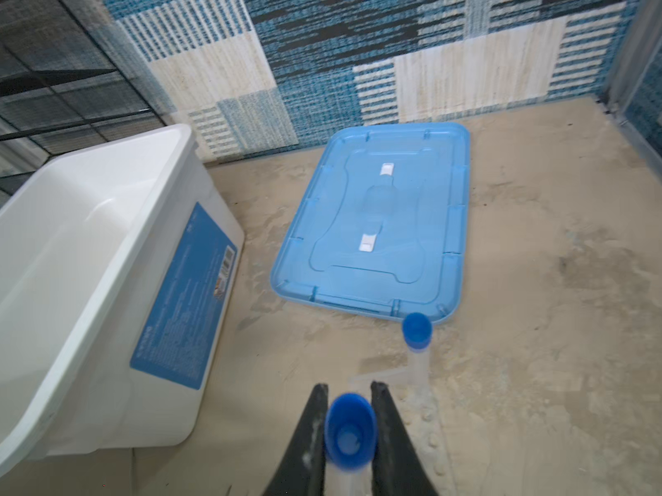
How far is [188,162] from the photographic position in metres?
0.336

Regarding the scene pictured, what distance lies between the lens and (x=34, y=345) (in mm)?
361

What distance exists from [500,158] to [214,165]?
1.874 feet

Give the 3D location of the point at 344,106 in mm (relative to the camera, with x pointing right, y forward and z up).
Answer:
(28, 525, 250)

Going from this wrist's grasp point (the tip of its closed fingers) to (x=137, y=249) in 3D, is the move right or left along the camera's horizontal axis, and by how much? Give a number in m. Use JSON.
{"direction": "left", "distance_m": 0.170}

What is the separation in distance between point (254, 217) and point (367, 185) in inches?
7.81

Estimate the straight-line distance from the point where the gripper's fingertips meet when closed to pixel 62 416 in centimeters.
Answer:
21.5

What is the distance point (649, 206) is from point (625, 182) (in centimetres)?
4.0

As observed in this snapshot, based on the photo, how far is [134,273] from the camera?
0.257m

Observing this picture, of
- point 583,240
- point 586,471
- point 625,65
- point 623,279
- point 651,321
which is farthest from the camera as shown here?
point 625,65

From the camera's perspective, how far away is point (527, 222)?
1.106 feet

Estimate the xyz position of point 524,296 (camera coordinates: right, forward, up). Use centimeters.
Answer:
(21.2, 29.2, -5.0)

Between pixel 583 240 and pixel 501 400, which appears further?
pixel 583 240

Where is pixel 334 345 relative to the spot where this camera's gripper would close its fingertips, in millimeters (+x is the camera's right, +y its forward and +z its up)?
(-1, 232, -57)

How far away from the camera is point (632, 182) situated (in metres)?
0.325

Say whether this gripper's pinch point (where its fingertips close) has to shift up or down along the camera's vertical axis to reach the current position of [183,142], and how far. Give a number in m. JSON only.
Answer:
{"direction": "up", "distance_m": 0.160}

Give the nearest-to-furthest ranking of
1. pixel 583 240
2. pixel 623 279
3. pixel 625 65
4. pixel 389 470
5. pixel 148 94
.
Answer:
pixel 389 470, pixel 623 279, pixel 583 240, pixel 625 65, pixel 148 94

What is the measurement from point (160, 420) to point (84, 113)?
60.3 centimetres

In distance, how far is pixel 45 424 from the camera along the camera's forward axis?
0.181 meters

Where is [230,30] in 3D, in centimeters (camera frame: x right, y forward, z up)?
(-15.9, 45.6, 32.6)

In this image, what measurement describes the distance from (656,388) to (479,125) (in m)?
0.388

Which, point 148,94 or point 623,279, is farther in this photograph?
point 148,94

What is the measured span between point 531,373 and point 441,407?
3.58 inches

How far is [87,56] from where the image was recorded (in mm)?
505

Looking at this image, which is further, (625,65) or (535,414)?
(625,65)

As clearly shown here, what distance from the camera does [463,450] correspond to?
241mm

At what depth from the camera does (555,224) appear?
325 millimetres
